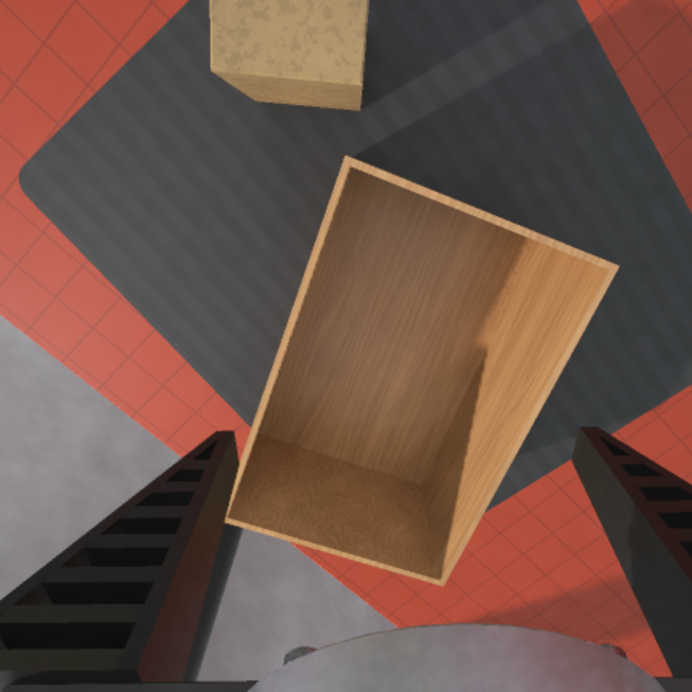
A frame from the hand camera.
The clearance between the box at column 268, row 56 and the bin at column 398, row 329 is 24 mm.
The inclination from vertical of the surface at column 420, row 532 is 0 degrees.
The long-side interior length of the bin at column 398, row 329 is 173 mm.
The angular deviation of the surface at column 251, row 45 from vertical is 90 degrees.
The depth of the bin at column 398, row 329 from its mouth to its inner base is 83 mm.
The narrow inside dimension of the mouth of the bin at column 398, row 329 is 114 mm.
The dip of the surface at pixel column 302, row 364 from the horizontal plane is 0 degrees.
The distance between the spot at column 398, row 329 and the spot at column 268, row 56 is 164 mm.
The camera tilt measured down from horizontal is 70 degrees.
